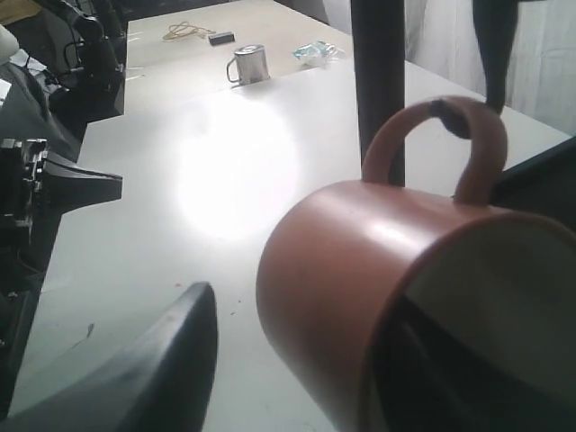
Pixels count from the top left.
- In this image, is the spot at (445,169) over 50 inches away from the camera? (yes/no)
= no
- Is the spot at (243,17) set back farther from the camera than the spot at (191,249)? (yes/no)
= yes
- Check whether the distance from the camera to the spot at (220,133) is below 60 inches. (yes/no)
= yes
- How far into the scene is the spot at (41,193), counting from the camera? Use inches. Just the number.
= 16.1
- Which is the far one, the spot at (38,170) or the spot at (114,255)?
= spot at (114,255)
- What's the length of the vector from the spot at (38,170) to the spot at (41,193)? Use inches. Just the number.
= 0.8
